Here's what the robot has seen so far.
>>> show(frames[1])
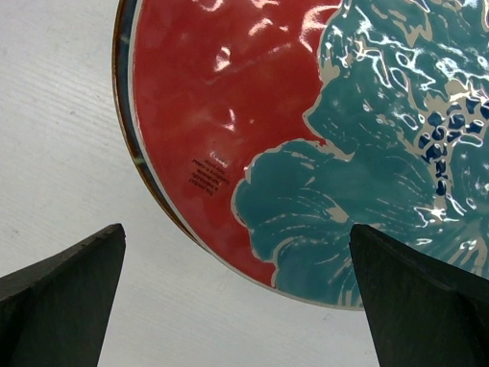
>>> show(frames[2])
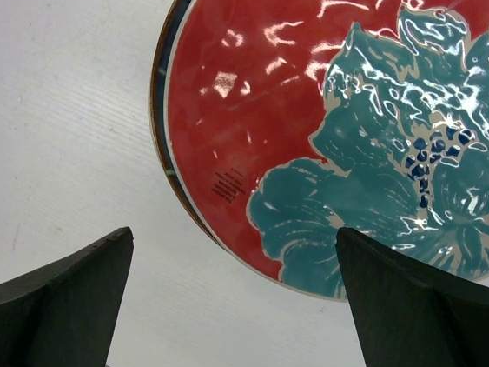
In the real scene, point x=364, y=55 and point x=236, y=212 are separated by 11 cm, point to point.
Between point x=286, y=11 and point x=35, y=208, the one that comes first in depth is point x=286, y=11.
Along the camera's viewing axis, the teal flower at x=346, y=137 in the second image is 19 cm out.
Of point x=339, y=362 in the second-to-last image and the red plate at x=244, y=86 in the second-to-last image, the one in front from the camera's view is the red plate at x=244, y=86 in the second-to-last image.
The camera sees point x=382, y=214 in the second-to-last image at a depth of 19 cm.
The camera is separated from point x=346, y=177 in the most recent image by 20 cm.
